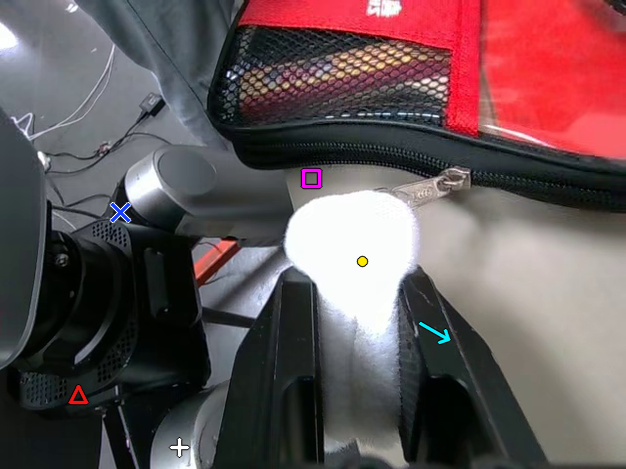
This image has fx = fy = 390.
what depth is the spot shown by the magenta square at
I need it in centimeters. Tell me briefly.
I'd say 18.2 centimeters.
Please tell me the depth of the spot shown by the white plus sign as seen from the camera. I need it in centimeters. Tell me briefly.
I'd estimate 24.8 centimeters.
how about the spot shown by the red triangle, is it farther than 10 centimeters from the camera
yes
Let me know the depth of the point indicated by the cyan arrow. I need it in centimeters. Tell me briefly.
About 6.7 centimeters.
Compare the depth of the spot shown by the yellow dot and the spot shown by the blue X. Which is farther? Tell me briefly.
The spot shown by the blue X is further away.
